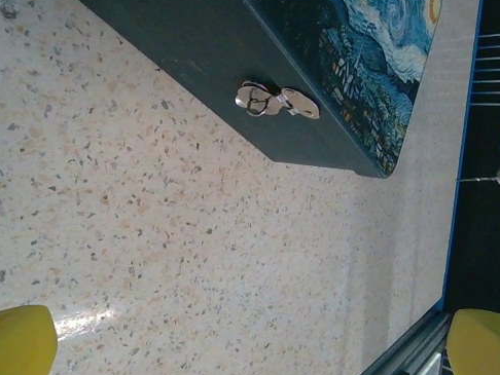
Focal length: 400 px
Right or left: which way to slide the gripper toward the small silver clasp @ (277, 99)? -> Right, no doubt.
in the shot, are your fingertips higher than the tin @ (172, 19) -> No.
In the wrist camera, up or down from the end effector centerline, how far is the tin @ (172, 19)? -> Estimate: 2.4 in up.
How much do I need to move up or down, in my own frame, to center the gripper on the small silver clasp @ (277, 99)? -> A correction of 1.1 in up.
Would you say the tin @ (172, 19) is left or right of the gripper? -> That's left.
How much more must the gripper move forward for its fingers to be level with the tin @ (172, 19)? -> About 3.2 in along the axis.
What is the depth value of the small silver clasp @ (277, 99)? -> That's 6.4 in.
